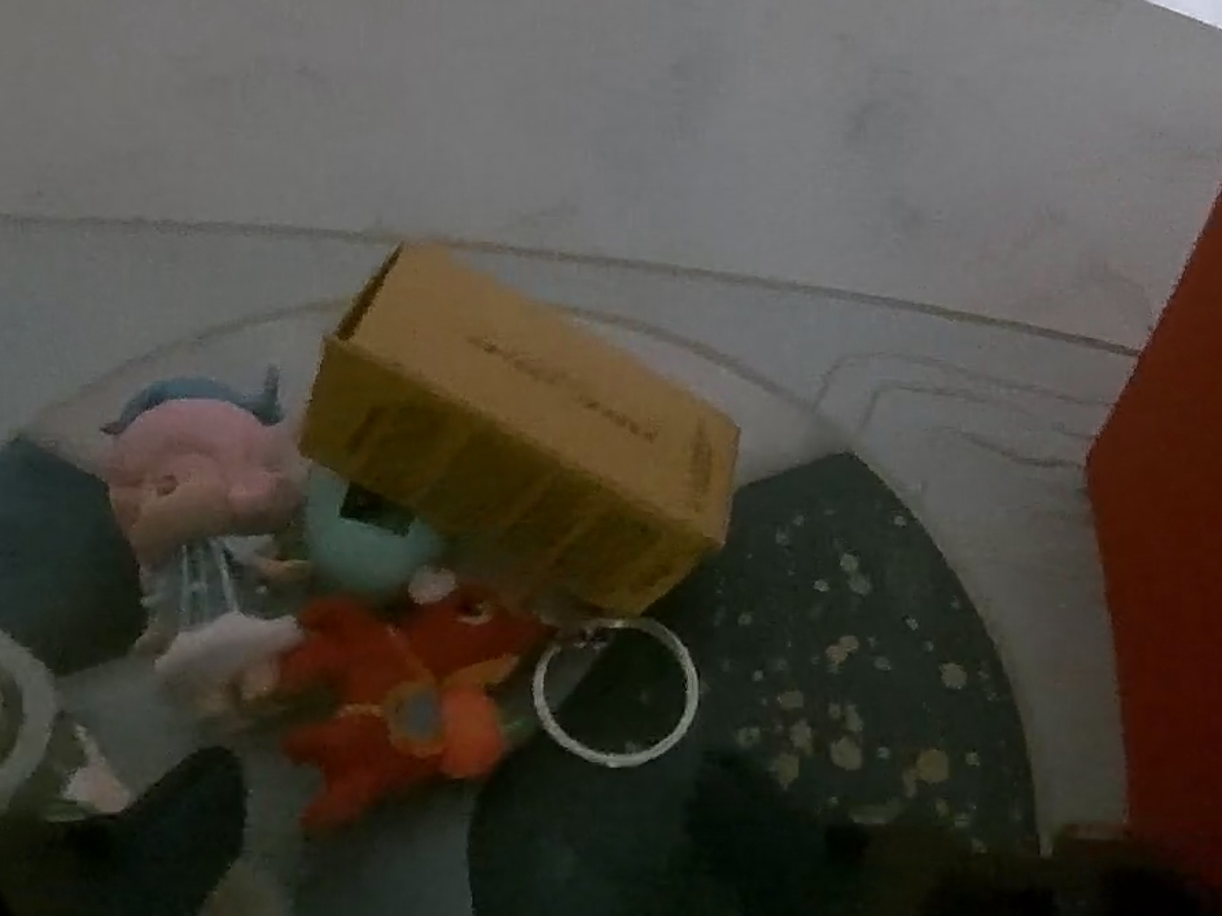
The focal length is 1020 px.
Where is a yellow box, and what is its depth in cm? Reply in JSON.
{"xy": [460, 394], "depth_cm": 15.5}
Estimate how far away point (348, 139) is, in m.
0.285
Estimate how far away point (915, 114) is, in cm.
28.8
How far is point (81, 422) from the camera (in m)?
0.222
